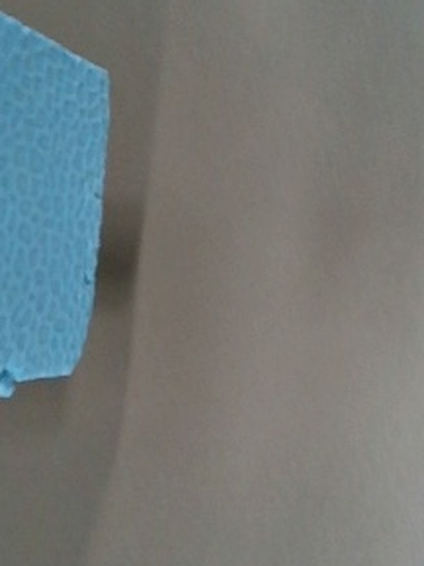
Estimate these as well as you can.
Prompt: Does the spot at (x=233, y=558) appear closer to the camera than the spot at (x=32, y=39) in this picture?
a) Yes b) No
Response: b

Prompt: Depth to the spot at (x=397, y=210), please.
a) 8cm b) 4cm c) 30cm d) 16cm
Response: d

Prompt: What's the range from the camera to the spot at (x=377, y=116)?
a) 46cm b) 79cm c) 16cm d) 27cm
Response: c

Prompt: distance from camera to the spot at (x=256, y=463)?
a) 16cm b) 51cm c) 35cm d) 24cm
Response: a

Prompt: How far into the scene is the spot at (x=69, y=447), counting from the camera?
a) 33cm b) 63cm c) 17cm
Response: c

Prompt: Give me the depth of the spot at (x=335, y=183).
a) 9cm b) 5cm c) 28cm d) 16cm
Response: d

